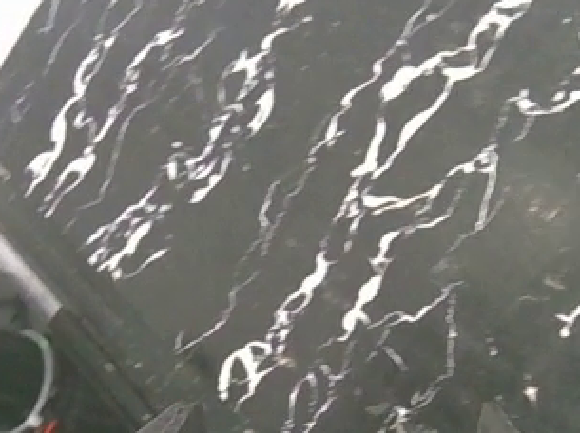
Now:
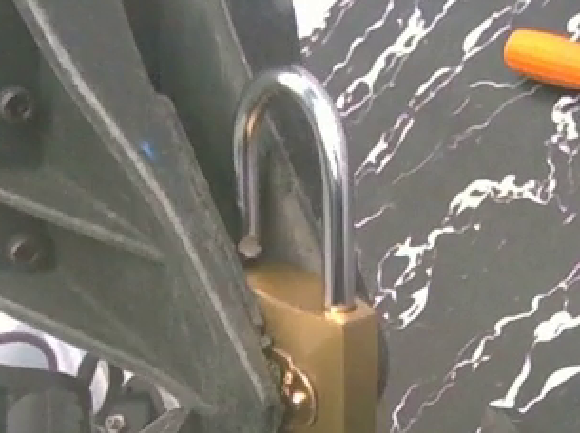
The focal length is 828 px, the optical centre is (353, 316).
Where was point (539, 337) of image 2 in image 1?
[386, 96]
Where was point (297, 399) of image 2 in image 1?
moved
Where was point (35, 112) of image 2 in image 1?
out of view
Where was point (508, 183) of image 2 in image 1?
out of view
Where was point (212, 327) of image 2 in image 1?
moved
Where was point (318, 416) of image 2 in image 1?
moved
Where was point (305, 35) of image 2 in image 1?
out of view
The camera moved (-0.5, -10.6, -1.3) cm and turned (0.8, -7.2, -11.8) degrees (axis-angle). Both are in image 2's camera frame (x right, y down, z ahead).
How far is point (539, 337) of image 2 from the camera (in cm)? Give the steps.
In image 1: (386, 96)
Lens distortion: small
With the camera's turn undone = (386, 96) rotated by (-0.8, 7.2, 11.8) degrees = (534, 127)
Disparity in y = 127 − 337 = -210 px
Pixels from centre = 127 − 316 = -189 px
Depth = (focal length × move down − pixels from centre × move ahead) / disparity = (828 × (-10.6) − (-189) × (-1.3)) / (-210) = (-8776.8 − 245.7) / (-210) = -9022.5 / (-210) = 43.0 cm
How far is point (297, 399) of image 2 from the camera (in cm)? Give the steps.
In image 1: it moved, so can't triangulate
Depth ≈ 12.9 cm
